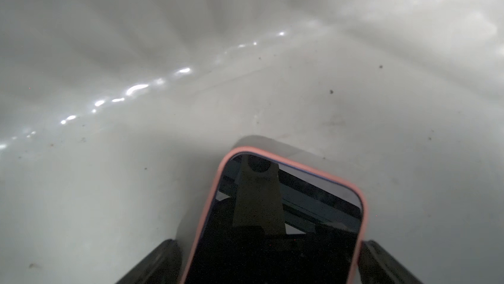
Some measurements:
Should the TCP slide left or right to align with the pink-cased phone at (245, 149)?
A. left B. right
A.
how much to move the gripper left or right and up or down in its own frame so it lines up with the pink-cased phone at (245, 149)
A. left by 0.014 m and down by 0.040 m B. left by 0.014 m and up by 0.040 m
B.
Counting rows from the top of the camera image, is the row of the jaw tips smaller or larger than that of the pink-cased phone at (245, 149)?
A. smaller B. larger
B.
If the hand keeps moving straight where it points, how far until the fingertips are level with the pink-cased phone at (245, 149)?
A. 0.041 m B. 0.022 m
B.
